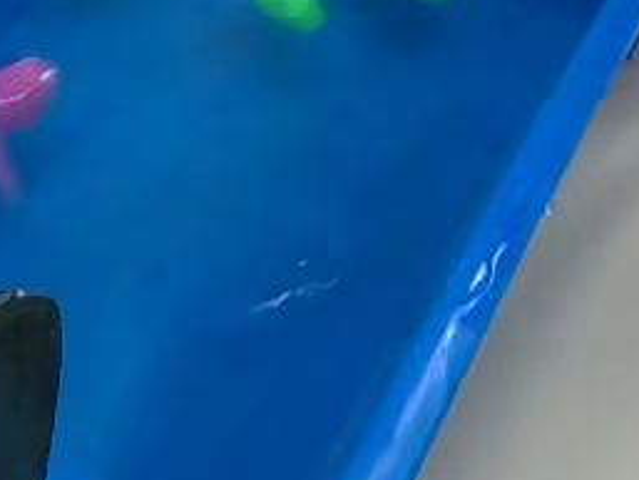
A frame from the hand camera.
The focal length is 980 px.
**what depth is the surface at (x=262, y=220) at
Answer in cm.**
24.6

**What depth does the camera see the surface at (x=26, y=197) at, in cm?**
24.1

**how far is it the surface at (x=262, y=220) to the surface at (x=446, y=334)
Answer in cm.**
9.6

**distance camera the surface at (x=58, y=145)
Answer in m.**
0.251

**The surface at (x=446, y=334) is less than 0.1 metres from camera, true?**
Nope

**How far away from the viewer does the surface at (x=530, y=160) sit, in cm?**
18.3

